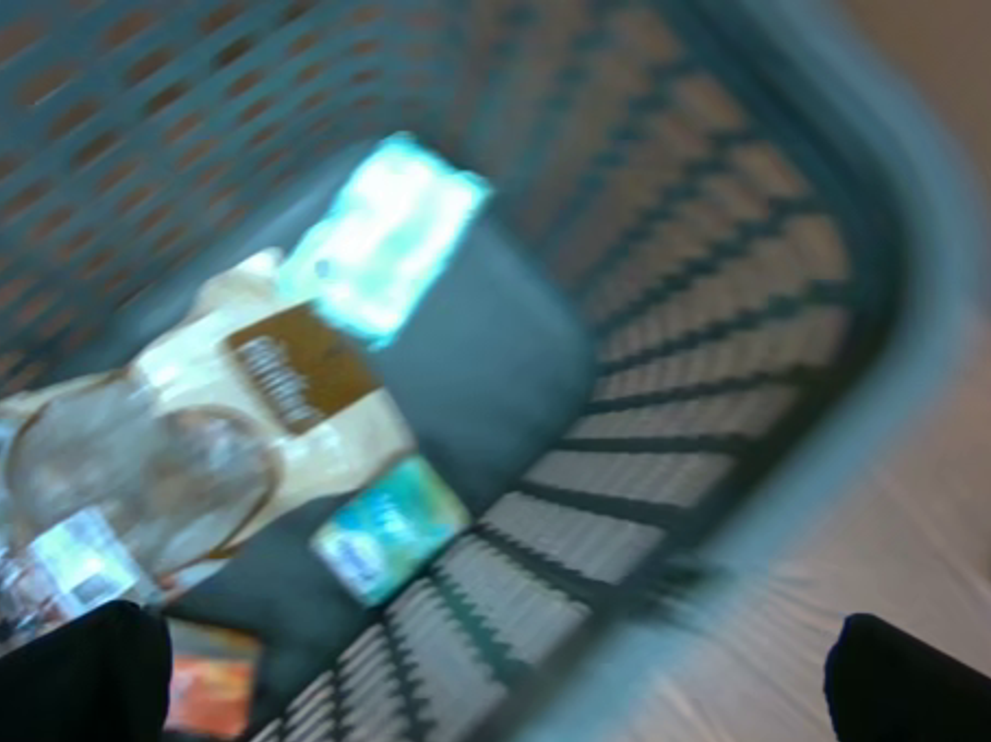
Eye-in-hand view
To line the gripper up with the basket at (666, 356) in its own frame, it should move 9 centimeters right and 7 centimeters down.
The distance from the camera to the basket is 37 centimeters.
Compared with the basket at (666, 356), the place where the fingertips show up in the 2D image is lower.
